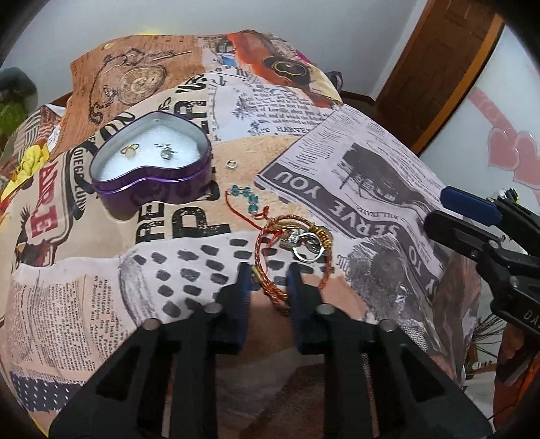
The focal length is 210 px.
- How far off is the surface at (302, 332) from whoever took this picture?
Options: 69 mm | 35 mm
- 69 mm
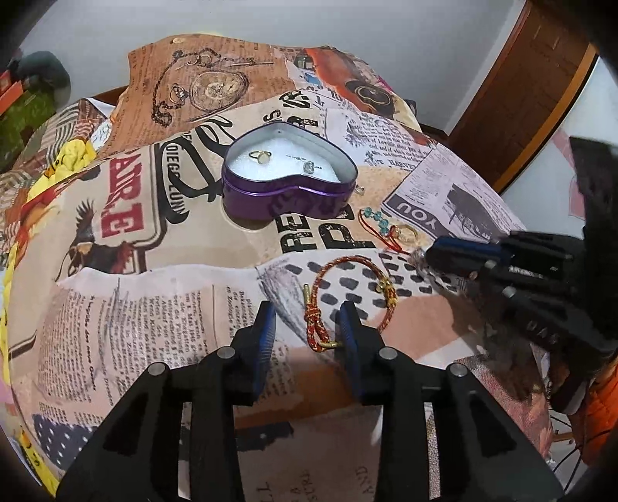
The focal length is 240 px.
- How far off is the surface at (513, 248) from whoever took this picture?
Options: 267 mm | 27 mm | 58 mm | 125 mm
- 125 mm
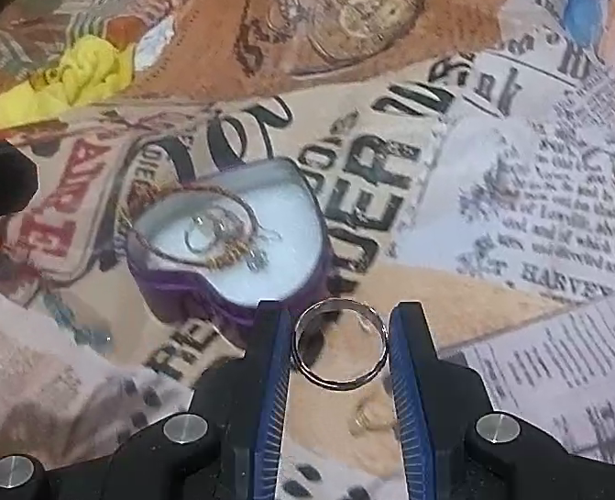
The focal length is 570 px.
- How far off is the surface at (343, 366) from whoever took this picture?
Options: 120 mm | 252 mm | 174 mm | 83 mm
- 252 mm
